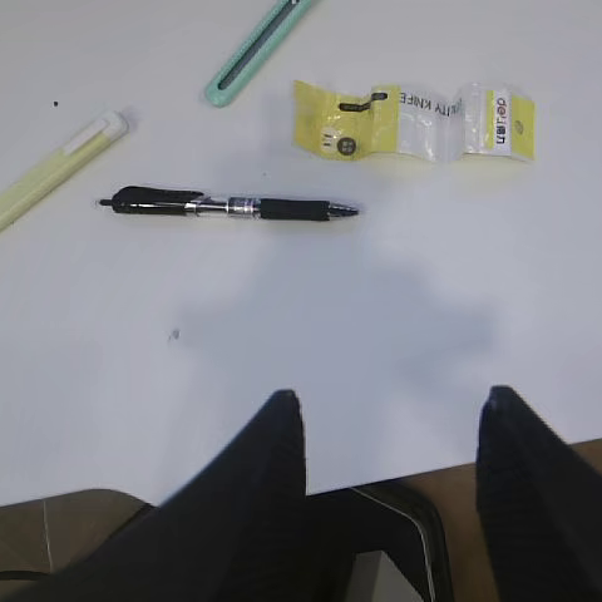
Input: If you read the image row by row starting at the bottom edge, which of the black pen at (133, 200) or the teal knife at (281, 19) comes up first?
Output: the black pen
Input: If the wrist turned the camera away from the black pen at (133, 200), would it be turning right or left?
Output: right
Input: Splitting the image with a vertical line between the black pen at (133, 200) and the teal knife at (281, 19), is the black pen at (133, 200) in the right or left part?
Output: left
